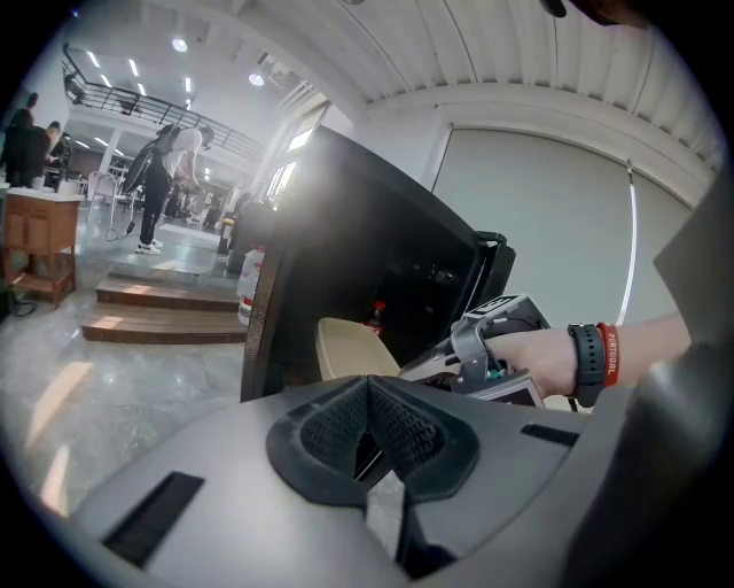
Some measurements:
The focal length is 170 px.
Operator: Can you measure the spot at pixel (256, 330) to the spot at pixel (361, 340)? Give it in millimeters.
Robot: 192 millimeters.
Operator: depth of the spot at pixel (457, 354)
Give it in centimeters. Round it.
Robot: 15 centimeters.
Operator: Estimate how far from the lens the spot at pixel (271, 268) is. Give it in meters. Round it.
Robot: 0.21 meters.
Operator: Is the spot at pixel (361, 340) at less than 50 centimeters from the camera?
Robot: Yep.
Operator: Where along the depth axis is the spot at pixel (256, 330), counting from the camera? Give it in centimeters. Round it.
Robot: 22 centimeters.
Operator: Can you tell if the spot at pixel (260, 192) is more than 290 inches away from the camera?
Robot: Nope.
